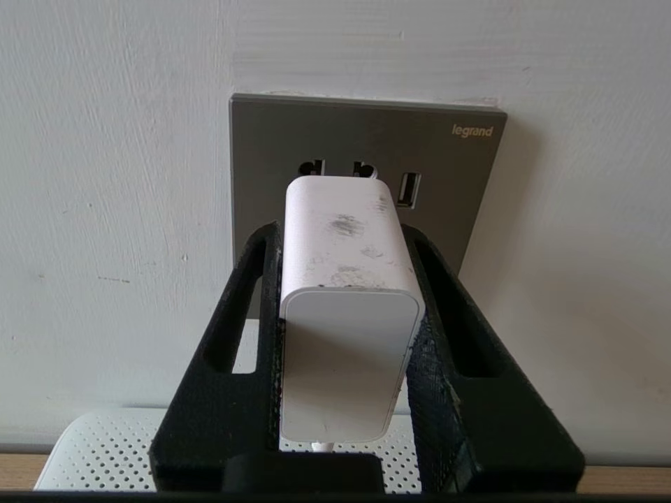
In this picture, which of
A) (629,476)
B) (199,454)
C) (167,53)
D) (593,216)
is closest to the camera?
(199,454)

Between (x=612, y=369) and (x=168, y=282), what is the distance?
20.5 centimetres

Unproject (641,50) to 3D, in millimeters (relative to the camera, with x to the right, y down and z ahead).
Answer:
(89, -59, 140)

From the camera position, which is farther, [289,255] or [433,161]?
[433,161]

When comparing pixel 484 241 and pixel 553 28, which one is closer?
pixel 553 28

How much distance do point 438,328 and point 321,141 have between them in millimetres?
75

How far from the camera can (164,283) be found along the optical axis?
0.176 meters

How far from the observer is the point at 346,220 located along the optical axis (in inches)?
3.75

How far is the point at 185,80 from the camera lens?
0.135m

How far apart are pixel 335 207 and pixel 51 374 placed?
0.181 metres

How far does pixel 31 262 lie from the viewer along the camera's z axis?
0.548ft

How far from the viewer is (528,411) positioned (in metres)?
0.073

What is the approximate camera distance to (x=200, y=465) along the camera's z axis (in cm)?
6.2

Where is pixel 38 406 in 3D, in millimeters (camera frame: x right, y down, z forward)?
(-149, 78, 212)

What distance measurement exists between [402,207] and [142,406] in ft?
0.531

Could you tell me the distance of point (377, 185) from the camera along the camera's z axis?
10.7 centimetres

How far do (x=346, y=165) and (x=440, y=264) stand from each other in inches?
2.05

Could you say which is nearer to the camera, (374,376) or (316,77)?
(374,376)

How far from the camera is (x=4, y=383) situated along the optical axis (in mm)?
202

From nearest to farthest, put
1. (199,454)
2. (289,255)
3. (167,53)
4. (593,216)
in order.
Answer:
(199,454) < (289,255) < (167,53) < (593,216)

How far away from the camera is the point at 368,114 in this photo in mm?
136

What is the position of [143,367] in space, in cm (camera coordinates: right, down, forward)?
(-8.8, 5.3, 20.1)
